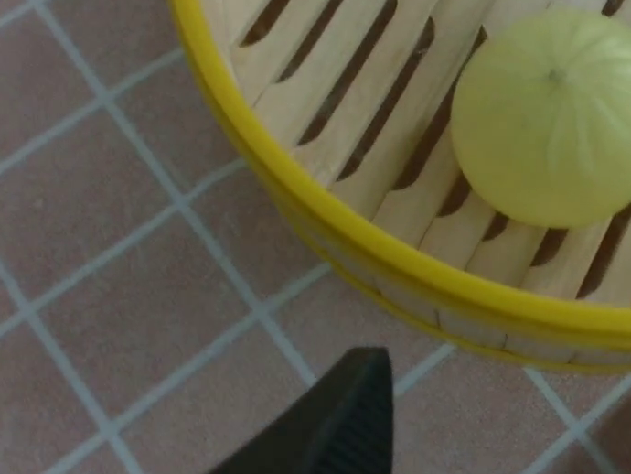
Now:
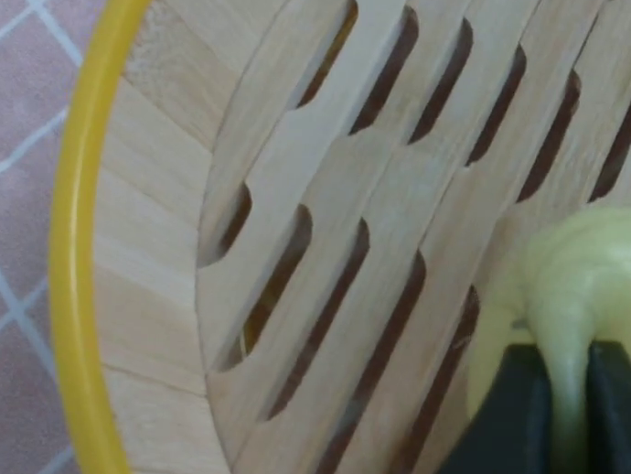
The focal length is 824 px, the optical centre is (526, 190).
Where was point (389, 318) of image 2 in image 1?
[368, 30]
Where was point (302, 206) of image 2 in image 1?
out of view
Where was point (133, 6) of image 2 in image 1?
out of view
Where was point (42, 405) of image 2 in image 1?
[55, 76]
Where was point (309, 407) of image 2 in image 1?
[309, 79]
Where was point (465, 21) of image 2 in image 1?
out of view
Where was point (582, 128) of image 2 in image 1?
out of view
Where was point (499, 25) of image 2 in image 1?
out of view
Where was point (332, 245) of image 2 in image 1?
out of view
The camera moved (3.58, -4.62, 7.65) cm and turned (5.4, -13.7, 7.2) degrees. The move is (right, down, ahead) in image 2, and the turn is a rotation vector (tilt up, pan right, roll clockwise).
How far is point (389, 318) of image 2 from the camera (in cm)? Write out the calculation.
In image 1: (368, 30)
Lens distortion: small
Corrected for the turn = (368, 30) rotated by (-5.4, 13.7, -7.2) degrees = (554, 120)
Parallax in y = 120 - 318 = -198 px
Pixels from centre = 120 - 190 = -70 px
Depth = (focal length * move down - pixels from centre * move ahead) / parallax = (824 * (-4.62) - (-70) * 7.65) / (-198) = (-3806.88 - (-535.5)) / (-198) = -3271.38 / (-198) = 16.5 cm
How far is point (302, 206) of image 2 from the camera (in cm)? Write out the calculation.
In image 1: out of view, so can't triangulate
Depth ~ 17.9 cm
